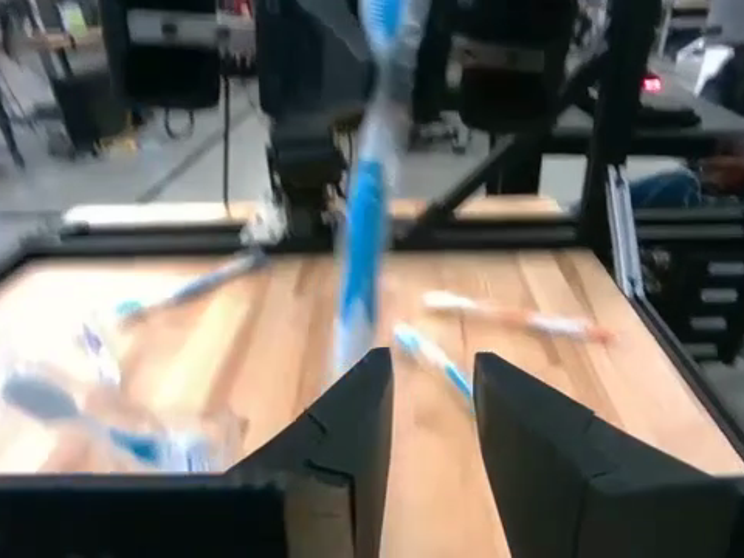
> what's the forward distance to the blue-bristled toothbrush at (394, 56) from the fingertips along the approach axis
About 2.1 inches
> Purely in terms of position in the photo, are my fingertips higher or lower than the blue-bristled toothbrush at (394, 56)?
Lower
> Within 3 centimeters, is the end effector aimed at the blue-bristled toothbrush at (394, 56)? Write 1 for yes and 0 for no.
0
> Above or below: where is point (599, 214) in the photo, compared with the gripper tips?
Above
